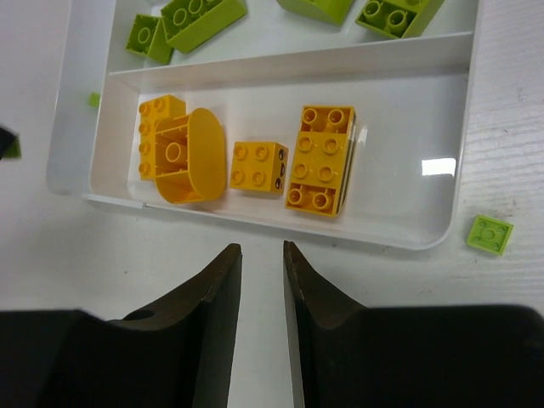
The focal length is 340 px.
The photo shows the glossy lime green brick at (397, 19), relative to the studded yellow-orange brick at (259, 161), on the right.
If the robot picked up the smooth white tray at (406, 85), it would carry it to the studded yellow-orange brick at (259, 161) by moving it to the left in the frame.
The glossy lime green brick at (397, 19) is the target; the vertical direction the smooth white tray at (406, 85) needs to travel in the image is up.
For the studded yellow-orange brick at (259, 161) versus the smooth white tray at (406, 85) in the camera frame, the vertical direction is down.
